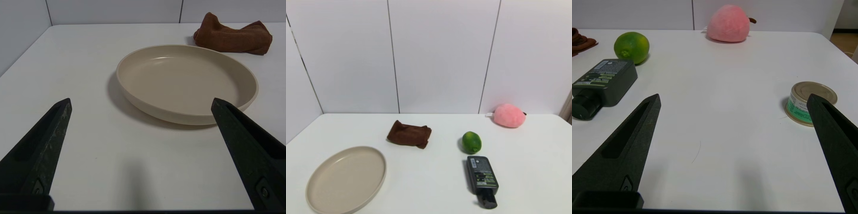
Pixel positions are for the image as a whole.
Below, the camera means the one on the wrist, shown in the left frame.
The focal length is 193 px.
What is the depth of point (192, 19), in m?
0.557
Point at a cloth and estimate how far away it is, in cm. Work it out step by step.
Location: (232, 38)
Edges: (197, 29), (271, 41)
Span in the image = sqrt((271 - 197)^2 + (41 - 29)^2) = 75 px
Real span: about 15.1 cm
Distance = focal length * real span / span in the image = 193 * 15.1 / 75 = 38.9 cm
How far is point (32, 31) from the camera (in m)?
0.468
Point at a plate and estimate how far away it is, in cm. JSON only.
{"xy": [186, 80], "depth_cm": 33.4}
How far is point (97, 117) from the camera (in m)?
0.279
